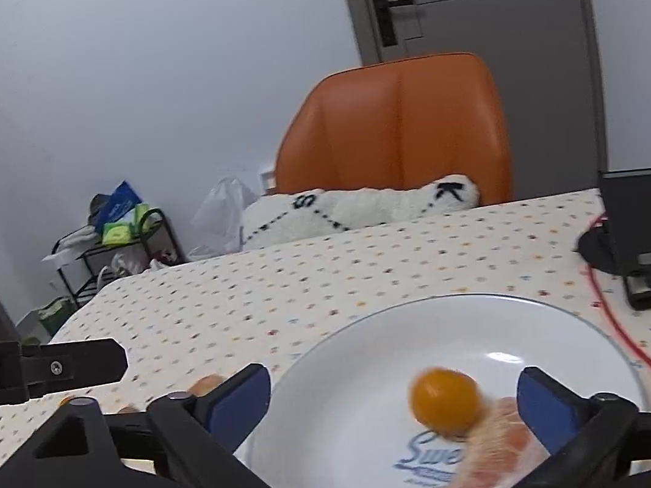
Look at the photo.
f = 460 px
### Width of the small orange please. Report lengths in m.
0.040

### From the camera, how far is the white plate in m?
0.260

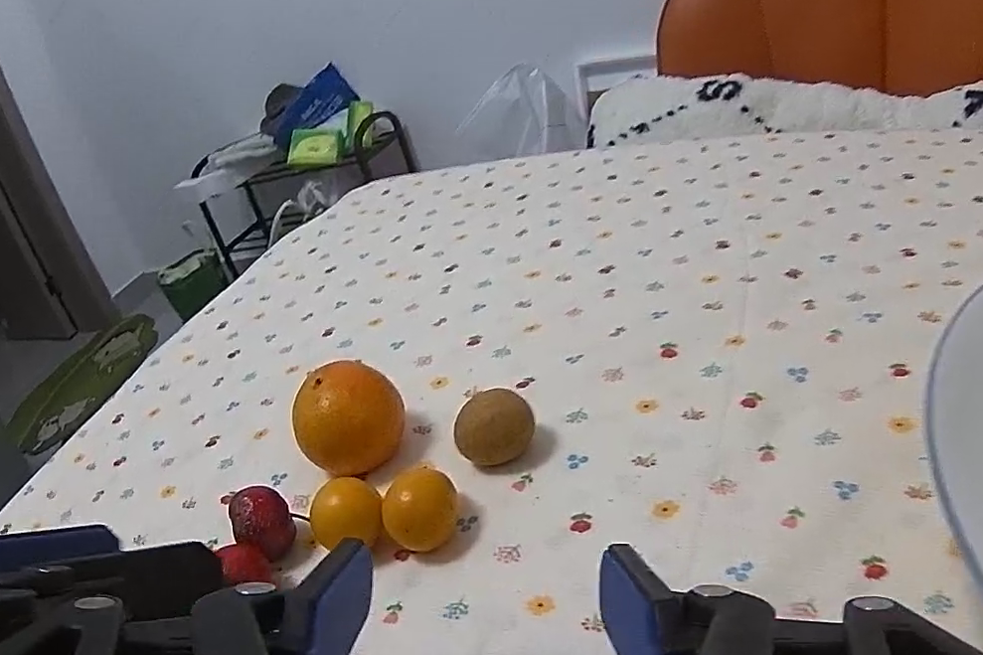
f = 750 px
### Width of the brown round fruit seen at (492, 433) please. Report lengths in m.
0.027

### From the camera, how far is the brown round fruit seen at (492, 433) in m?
0.243

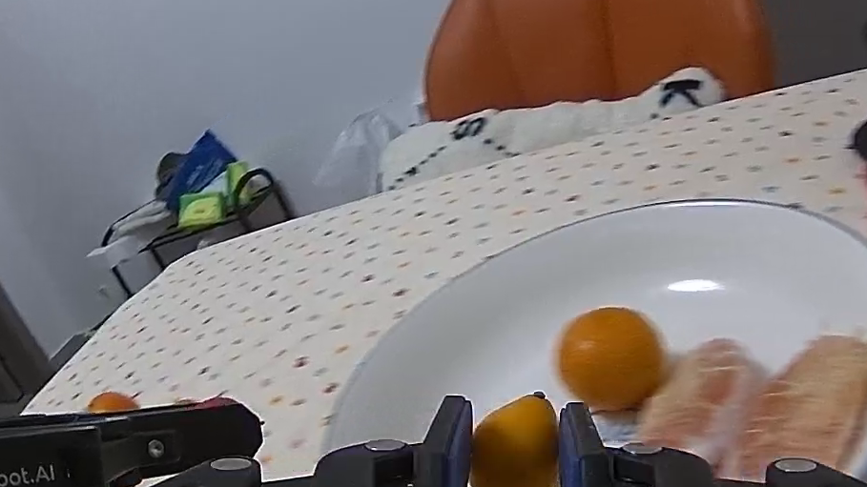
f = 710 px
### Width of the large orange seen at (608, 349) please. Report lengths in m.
0.038

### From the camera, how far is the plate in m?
0.270

